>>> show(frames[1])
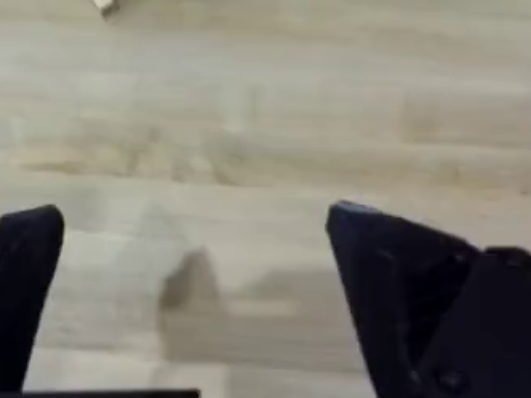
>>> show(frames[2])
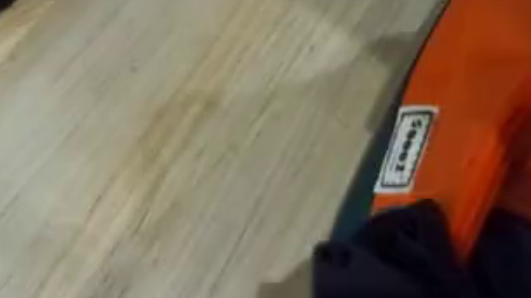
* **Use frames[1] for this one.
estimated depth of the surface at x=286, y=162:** 47 centimeters
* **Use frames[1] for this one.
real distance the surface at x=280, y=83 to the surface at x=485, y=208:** 19 centimeters
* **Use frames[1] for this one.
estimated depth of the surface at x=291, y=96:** 48 centimeters
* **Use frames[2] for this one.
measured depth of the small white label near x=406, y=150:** 21 centimeters
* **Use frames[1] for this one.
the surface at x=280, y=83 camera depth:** 48 centimeters
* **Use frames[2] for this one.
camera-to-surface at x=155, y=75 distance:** 29 centimeters
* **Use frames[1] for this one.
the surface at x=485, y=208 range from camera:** 48 centimeters
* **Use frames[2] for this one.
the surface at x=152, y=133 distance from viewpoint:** 28 centimeters
